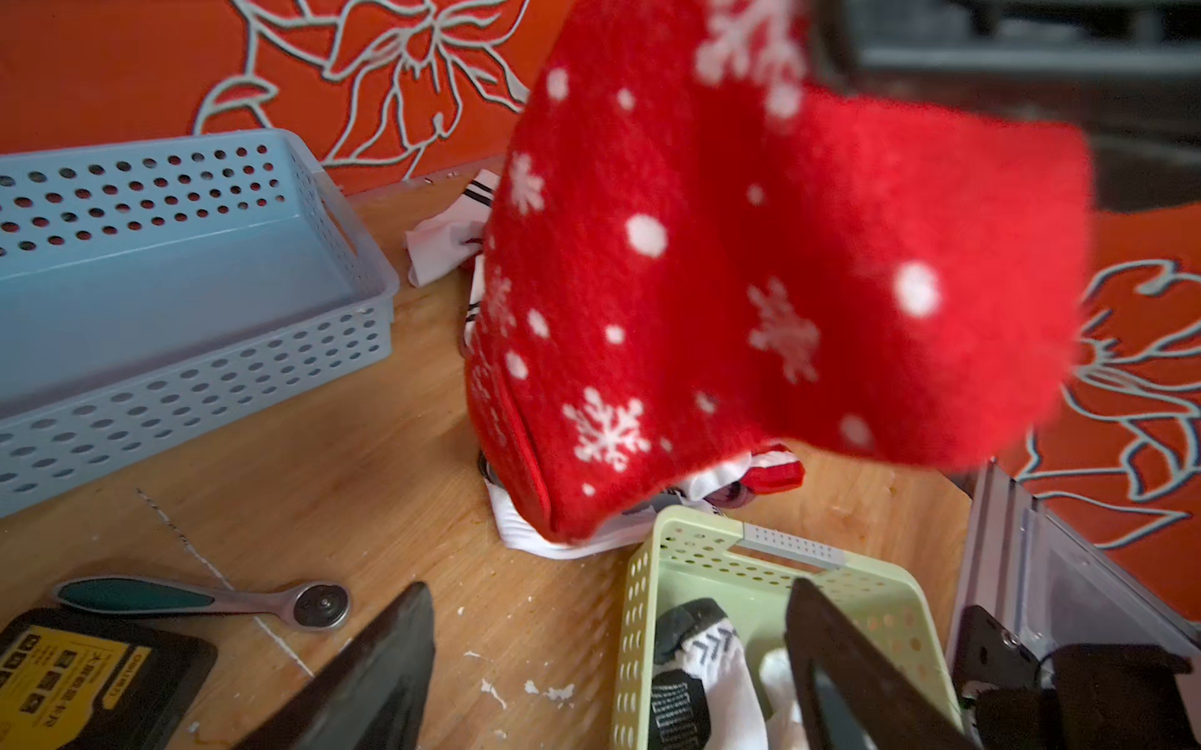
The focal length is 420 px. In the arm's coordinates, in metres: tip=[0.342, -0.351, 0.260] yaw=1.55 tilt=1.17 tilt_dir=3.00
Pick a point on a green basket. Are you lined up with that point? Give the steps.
Green basket: pixel (685, 566)
Going straight down, the gripper lands at: (507, 685)
Offset right in the picture ≈ 0.126 m
Offset up in the picture ≈ 0.072 m
Picture right, in the arm's axes = (cos(yaw), sin(yaw)) = (cos(1.55), sin(1.55)) = (0.021, 1.000)
Picture up, in the arm's axes = (-sin(yaw), cos(yaw)) = (-1.000, 0.021)
Move = offset right · picture right + offset up · picture up = 0.126 · (0.021, 1.000) + 0.072 · (-1.000, 0.021) = (-0.069, 0.128) m
New position = tip + move = (0.342, -0.351) + (-0.069, 0.128) = (0.273, -0.223) m
Distance to move = √((-0.069)² + 0.128²) = 0.145 m
Lined up (within 0.02 m)? 0.145 ≥ 0.02, so no
